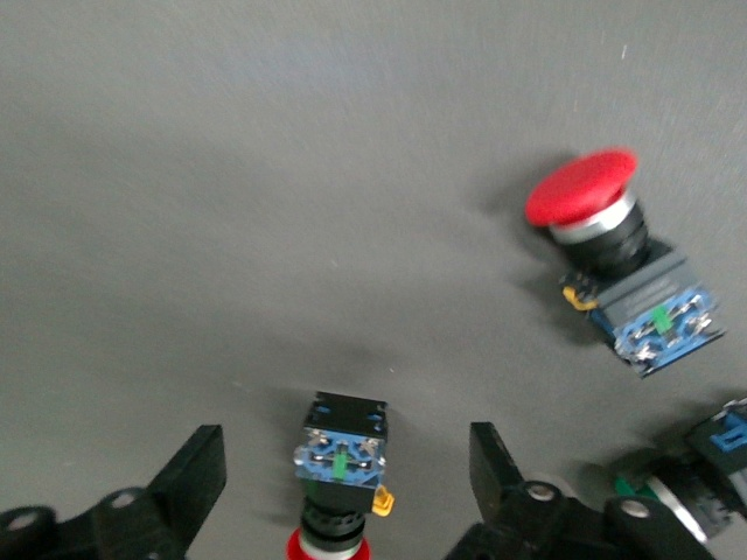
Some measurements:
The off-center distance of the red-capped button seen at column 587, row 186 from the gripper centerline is 77 millimetres right.
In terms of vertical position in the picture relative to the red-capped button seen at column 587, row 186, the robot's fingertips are further down.
